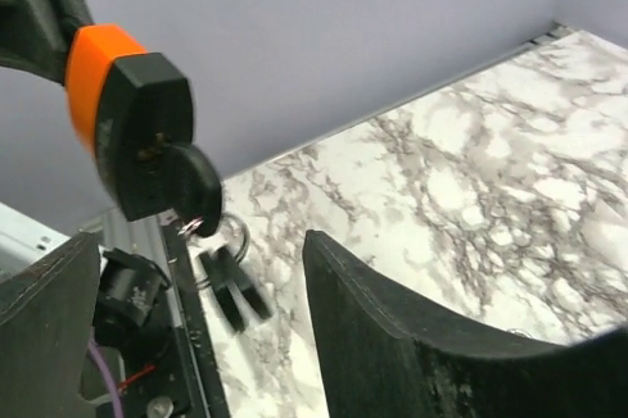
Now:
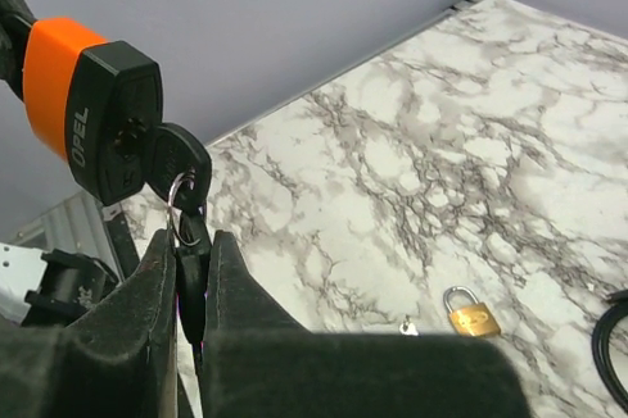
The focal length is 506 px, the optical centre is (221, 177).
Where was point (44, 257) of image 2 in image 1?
[105, 254]
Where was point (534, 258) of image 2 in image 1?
[604, 310]
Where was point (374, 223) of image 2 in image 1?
[432, 255]
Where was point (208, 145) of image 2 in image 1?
[268, 160]
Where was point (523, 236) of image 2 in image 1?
[592, 285]
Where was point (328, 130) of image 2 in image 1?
[391, 156]
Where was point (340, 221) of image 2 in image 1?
[397, 249]
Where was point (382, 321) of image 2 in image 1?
hidden
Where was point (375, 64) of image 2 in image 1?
[445, 94]
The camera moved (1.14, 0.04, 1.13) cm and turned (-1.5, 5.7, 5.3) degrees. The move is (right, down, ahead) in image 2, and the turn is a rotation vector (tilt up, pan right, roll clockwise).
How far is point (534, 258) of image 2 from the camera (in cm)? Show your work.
Match in image 1: (604, 310)
Lens distortion: small
Without the rotation = (604, 310) rotated by (1.5, -5.7, -5.3) degrees = (537, 257)
Parallax in x = 537 - 534 = 3 px, too small to triangulate
Depth ≈ 51.0 cm
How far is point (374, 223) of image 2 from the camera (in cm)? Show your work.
Match in image 1: (432, 255)
Lens distortion: small
Without the rotation = (432, 255) rotated by (1.5, -5.7, -5.3) degrees = (380, 222)
Parallax in x = 380 - 374 = 6 px, too small to triangulate
Depth ≈ 60.2 cm
